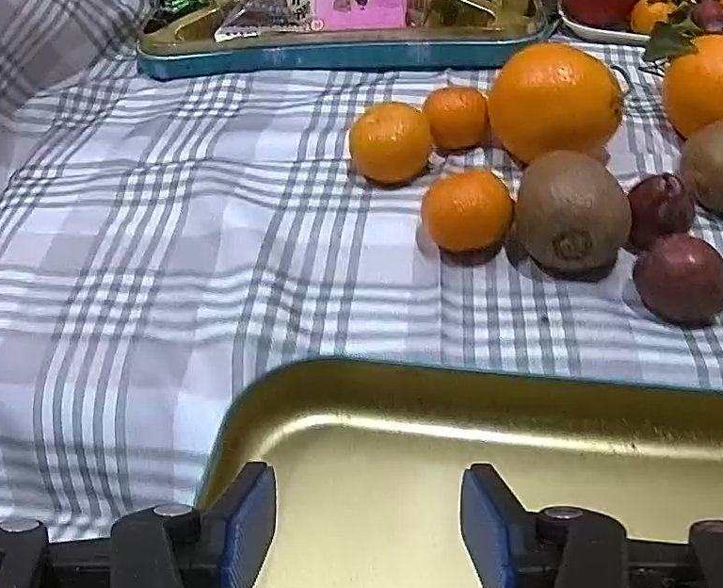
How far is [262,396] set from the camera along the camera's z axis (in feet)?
0.862

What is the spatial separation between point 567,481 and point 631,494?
0.088 feet

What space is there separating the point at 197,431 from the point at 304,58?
0.293 meters

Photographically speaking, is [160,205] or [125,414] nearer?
[125,414]

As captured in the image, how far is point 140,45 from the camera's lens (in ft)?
1.595

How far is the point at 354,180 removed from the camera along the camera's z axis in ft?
1.246

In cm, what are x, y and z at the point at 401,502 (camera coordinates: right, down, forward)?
(1.5, 7.9, 25.8)

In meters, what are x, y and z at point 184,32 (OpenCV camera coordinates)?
(-0.130, -0.193, 0.482)

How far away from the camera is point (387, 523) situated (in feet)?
0.826

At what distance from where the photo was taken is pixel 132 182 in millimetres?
386

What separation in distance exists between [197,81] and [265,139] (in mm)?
106

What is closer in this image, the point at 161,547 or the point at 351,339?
the point at 161,547

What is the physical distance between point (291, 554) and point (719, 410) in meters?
0.178

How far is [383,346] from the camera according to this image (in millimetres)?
293

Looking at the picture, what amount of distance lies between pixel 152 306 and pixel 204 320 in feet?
0.105

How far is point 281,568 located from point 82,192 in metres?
0.254

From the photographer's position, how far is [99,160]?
0.411 meters

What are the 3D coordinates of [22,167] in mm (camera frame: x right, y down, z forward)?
(-223, -84, 419)

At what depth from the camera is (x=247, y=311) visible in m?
0.302

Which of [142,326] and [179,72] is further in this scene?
[179,72]

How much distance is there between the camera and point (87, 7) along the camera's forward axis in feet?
1.535

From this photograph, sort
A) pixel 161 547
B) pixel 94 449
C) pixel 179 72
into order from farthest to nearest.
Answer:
pixel 179 72 > pixel 94 449 > pixel 161 547

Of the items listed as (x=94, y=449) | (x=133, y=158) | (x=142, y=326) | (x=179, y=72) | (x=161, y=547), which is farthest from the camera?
(x=179, y=72)
